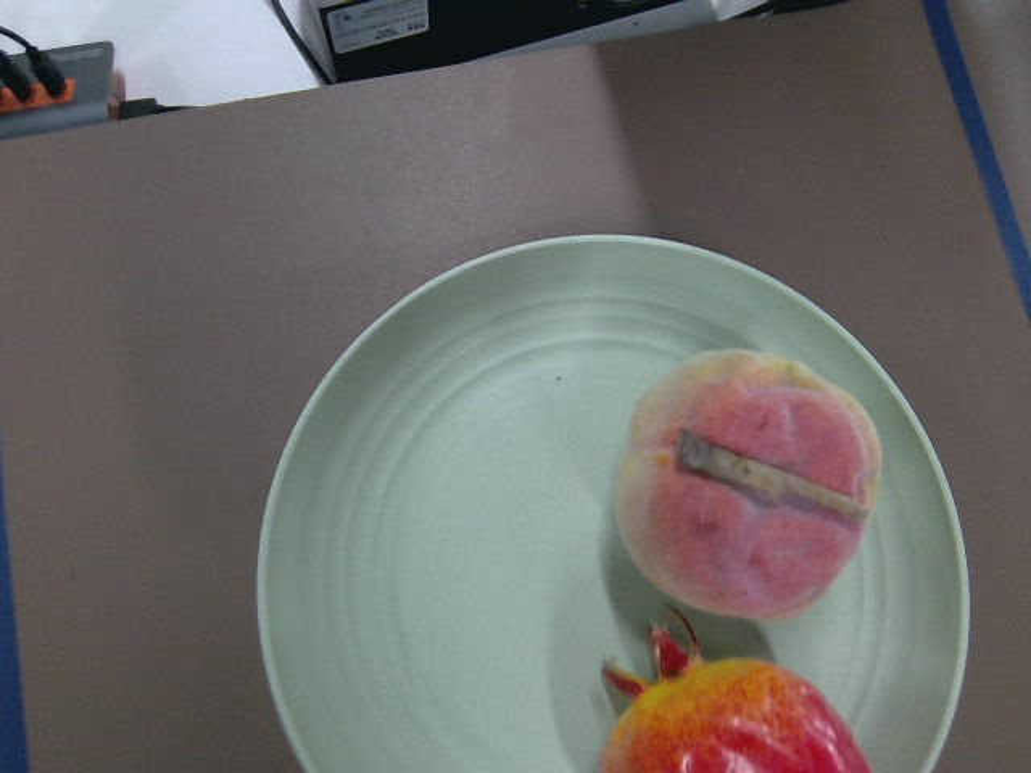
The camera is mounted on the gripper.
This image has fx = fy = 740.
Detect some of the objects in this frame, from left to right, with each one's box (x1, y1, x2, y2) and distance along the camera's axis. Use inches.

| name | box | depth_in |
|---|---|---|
| light green plate | [258, 237, 968, 773] | 10.0 |
| red yellow pomegranate | [602, 612, 870, 773] | 7.7 |

